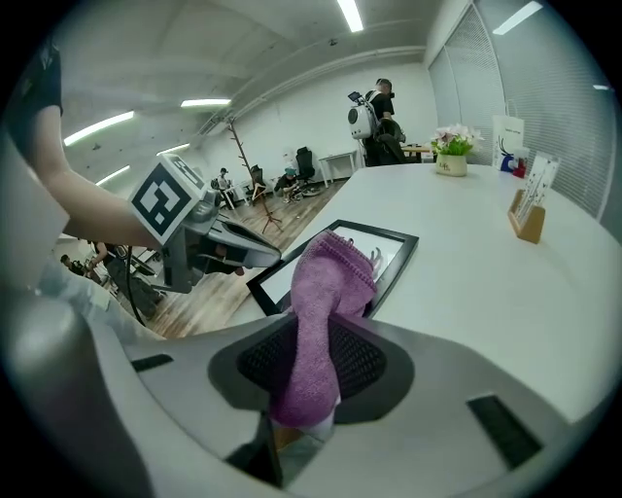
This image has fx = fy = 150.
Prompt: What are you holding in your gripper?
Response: A purple cloth.

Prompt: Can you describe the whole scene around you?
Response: I'm at a long white table in a bright room with a wooden-look floor, and a black-edged frame lies on the table near a fabric item at my gripper. Further along the table are a flower pot and a small stand holding a card. Several people are around the room, and another gripper with a patterned marker cube is on the left.

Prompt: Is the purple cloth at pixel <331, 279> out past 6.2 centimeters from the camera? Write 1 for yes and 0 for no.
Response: 1

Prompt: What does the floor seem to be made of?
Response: It looks like wood or wood-effect planks.

